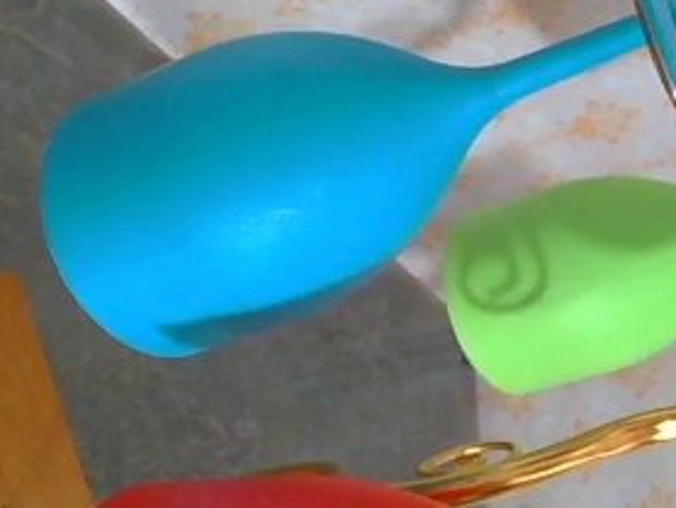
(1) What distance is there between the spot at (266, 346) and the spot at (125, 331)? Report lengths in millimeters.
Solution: 380 mm.
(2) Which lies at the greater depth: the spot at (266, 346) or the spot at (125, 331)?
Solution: The spot at (266, 346).
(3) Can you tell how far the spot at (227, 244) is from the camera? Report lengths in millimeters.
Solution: 236 mm.
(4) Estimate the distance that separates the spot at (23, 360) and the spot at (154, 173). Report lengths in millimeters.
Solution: 221 mm.
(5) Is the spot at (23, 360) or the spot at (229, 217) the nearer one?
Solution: The spot at (229, 217).
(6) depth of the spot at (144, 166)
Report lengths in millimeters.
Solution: 240 mm.
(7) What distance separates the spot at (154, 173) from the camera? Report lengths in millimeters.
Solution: 239 mm.
